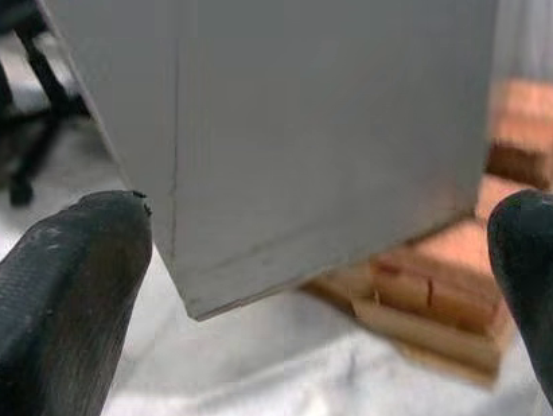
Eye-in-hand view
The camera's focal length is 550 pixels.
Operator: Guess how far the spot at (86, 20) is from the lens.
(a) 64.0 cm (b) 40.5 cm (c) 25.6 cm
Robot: (b) 40.5 cm
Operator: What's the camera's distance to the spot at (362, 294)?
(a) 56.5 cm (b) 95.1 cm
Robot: (b) 95.1 cm
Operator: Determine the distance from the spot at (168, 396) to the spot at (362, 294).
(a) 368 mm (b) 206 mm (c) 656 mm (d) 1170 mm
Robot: (a) 368 mm
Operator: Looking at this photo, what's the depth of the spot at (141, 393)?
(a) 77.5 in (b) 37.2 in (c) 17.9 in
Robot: (b) 37.2 in
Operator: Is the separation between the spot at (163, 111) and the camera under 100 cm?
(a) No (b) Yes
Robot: (b) Yes
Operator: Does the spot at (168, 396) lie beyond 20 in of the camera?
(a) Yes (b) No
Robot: (a) Yes
